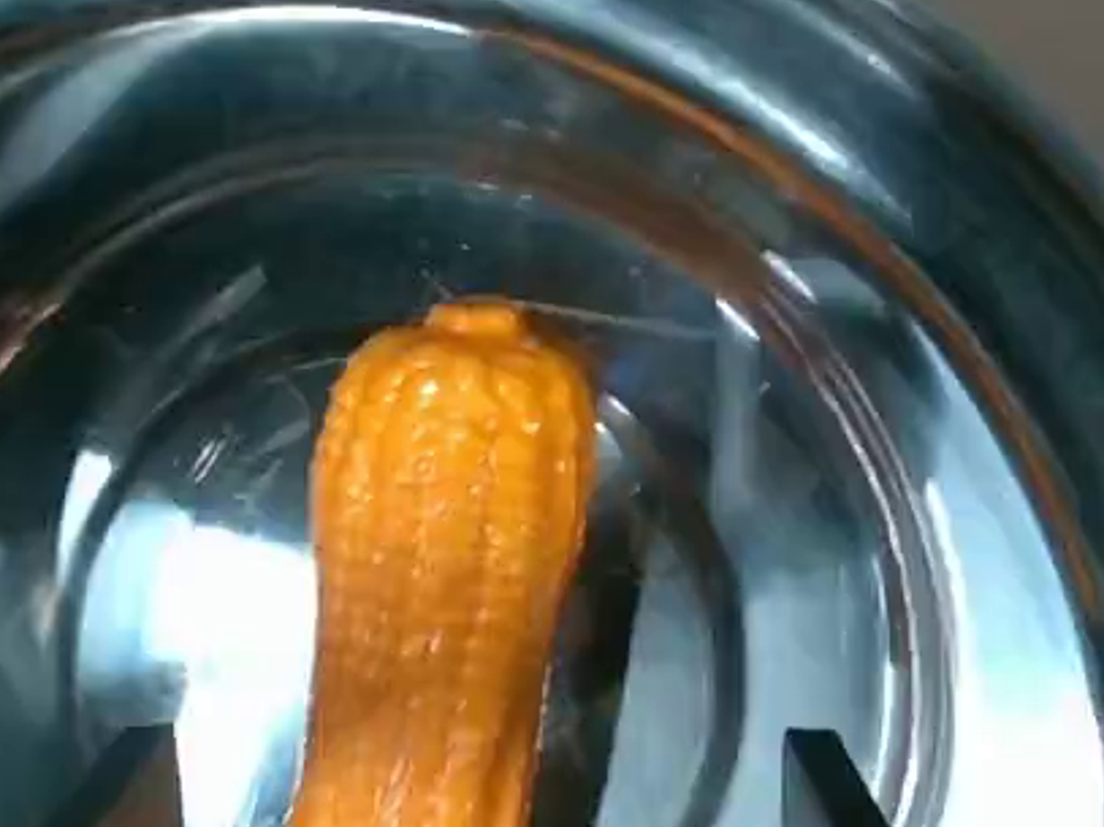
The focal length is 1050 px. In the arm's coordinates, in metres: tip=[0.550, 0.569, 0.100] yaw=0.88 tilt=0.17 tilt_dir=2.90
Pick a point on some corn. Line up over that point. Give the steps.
Corn: at (432, 616)
Going straight down, the gripper lands at: (503, 705)
Error right in the picture ≈ -0.011 m
Error up in the picture ≈ 0.015 m
Picture right, in the arm's axes = (cos(yaw), sin(yaw)) = (cos(0.88), sin(0.88)) = (0.637, 0.771)
Picture up, in the arm's axes = (-sin(yaw), cos(yaw)) = (-0.771, 0.637)
Move = error right × picture right + error up × picture up = -0.011 × (0.637, 0.771) + 0.015 × (-0.771, 0.637) = (-0.019, 0.001) m
New position = tip + move = (0.550, 0.569) + (-0.019, 0.001) = (0.531, 0.570) m
Distance to move = √((-0.019)² + 0.001²) = 0.019 m
Already lined up (within 0.02 m)? 0.019 < 0.02, so yes
